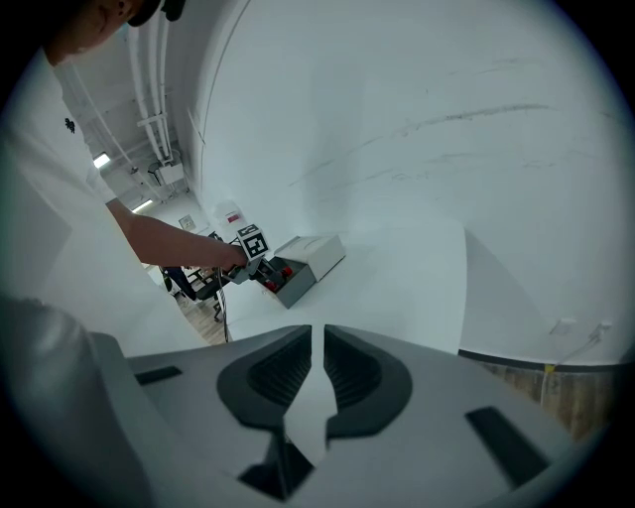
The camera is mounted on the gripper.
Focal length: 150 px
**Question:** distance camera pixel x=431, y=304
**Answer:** Roughly 214 mm.

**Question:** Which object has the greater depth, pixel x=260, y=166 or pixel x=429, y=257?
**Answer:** My answer is pixel x=260, y=166.

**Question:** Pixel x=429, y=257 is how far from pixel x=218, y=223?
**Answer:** Around 1666 mm, point to point.

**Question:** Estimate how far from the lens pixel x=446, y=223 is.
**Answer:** 371 mm.

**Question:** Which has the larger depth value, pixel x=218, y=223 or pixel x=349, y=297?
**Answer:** Pixel x=218, y=223, by depth.

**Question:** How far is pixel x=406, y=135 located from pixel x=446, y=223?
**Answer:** Close to 285 mm.

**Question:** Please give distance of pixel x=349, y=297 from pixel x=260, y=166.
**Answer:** Straight line: 902 mm.

